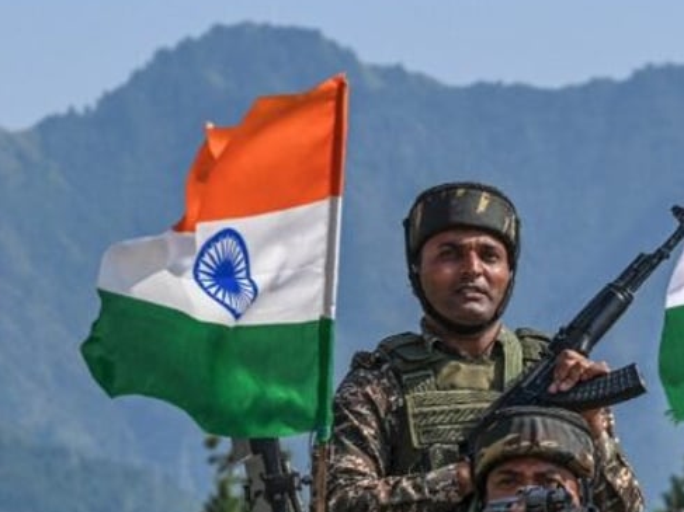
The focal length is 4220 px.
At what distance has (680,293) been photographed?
16460 millimetres

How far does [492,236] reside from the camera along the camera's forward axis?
53.4 feet

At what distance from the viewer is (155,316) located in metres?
16.2

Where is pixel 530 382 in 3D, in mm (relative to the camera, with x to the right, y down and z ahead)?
(708, 475, 15866)

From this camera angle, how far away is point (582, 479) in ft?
47.4

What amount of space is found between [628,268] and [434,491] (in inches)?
76.3

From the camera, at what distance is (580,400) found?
1550 cm

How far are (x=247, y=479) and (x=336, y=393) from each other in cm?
49

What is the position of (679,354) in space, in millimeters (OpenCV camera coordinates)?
(1322, 385, 16535)

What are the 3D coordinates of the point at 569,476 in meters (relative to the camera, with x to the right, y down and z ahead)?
(0.78, 0.75, 14.38)

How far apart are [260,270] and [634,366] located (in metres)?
1.64

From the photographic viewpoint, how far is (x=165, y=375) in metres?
16.2

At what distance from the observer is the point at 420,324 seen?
657 inches

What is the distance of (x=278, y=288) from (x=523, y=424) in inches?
77.6

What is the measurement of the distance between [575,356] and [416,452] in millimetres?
954

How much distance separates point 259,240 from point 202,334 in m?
0.42

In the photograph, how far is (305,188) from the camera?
1616 cm

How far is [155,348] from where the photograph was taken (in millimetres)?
16220
